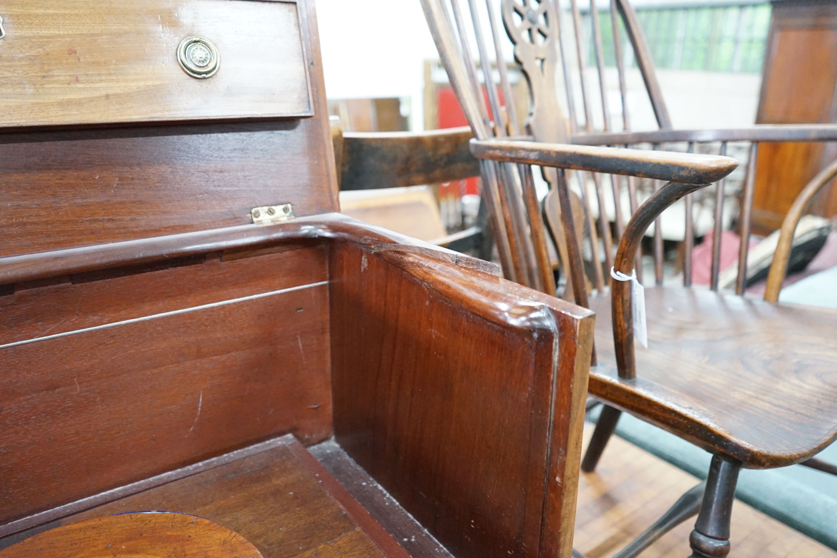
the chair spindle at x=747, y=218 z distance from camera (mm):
1018
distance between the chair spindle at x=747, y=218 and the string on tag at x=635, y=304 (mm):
363
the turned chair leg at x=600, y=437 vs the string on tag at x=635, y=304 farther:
turned chair leg
